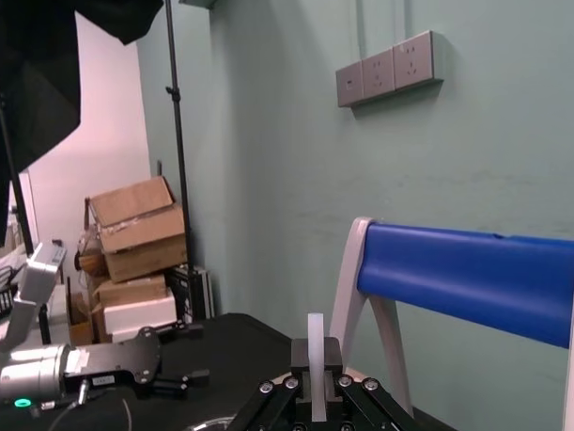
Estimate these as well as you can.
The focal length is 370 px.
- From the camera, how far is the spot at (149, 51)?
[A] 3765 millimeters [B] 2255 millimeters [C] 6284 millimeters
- [B]
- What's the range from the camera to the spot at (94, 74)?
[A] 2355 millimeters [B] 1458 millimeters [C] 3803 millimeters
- [A]
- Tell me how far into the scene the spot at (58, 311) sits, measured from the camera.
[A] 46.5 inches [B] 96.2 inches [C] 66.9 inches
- [A]
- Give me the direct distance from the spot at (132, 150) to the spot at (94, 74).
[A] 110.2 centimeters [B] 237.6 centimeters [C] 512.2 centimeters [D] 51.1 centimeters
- [D]
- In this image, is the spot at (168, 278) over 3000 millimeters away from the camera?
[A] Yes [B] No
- [B]
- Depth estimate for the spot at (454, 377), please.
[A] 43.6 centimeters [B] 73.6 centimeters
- [B]
